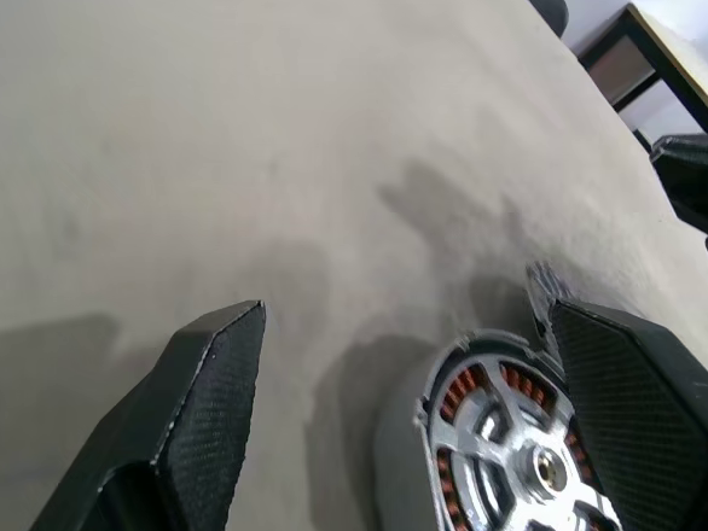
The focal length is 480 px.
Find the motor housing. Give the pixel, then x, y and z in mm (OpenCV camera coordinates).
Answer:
(500, 444), at (45, 55, 142)

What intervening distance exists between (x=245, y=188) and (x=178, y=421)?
0.115m

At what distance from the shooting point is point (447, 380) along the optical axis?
14.3 centimetres

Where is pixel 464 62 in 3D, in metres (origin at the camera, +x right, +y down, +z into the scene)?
(0.082, -0.151, 0.349)

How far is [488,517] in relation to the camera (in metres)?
0.127

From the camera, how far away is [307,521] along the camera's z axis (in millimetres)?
121

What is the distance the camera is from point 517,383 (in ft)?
0.528

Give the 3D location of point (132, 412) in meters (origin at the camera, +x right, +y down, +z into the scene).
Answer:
(-0.030, 0.020, 0.064)

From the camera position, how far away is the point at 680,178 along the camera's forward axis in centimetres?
17.3

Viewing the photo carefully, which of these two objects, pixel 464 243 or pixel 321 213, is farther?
pixel 464 243

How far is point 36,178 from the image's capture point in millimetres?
128

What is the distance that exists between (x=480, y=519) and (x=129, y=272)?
0.116m

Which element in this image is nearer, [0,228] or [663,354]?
[663,354]

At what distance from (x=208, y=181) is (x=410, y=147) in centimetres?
11.9

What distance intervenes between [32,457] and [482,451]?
0.112 metres

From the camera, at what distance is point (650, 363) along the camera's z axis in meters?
0.069

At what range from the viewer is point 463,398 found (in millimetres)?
145

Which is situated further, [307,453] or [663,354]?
[307,453]
